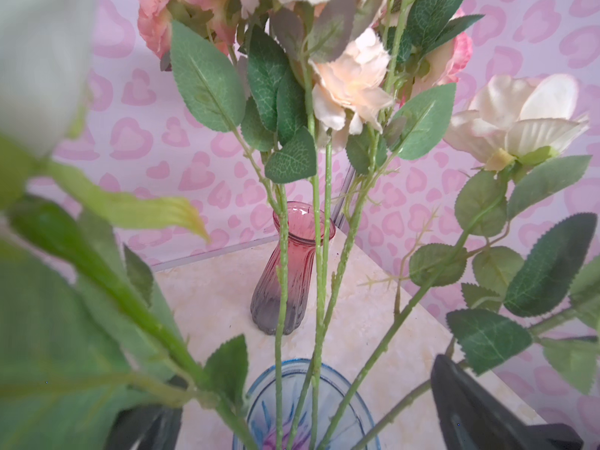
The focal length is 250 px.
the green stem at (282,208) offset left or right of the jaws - 15 millimeters left
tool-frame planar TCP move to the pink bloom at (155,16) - 119 millimeters left, then 137 millimeters up
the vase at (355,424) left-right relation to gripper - Right
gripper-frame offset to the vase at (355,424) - 38 millimeters right, then 123 millimeters down, then 44 millimeters forward
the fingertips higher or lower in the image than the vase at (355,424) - Higher
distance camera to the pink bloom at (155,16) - 204 millimeters
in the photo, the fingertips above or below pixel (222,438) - Above
